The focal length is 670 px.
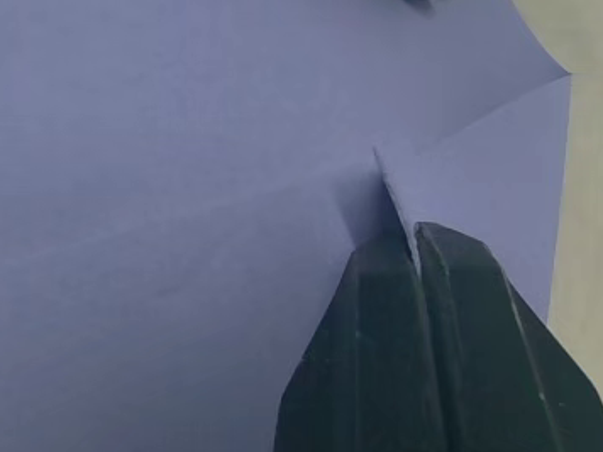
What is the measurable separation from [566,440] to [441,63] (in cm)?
8.0

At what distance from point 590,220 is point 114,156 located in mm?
91

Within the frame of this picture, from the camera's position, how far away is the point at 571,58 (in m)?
0.139

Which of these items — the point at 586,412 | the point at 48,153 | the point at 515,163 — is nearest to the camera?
the point at 586,412

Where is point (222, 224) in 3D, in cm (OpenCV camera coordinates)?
(-1.1, 0.0, 9.3)

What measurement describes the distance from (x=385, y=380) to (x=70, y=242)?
44 mm

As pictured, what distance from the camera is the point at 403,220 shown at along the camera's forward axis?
0.095 meters

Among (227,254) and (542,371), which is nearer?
(542,371)

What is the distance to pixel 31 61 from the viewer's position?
0.286ft

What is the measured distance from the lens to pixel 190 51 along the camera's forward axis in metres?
0.097

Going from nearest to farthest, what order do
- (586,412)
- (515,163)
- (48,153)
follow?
(586,412) → (48,153) → (515,163)

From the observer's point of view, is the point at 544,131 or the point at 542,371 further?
the point at 544,131

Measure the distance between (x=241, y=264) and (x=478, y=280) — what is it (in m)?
0.034

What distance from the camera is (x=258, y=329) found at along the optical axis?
90 mm

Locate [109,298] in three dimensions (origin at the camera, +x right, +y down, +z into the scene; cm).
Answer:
(-2.4, 0.9, 8.5)

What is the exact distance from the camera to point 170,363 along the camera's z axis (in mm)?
86

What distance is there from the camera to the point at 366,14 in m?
0.115

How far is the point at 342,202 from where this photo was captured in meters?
0.101

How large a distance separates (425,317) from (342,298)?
10mm

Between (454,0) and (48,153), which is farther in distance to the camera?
(454,0)

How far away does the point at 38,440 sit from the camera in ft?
0.256

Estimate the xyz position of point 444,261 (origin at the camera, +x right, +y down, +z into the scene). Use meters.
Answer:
(0.016, 0.004, 0.075)
